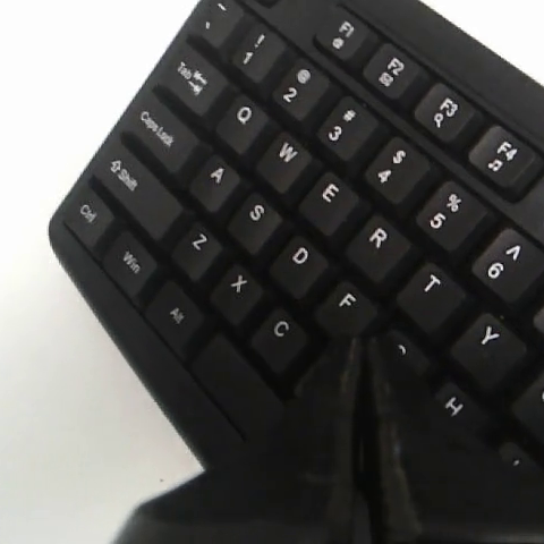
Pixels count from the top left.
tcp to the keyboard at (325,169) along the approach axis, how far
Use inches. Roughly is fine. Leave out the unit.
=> 2
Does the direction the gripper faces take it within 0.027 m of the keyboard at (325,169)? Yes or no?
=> No
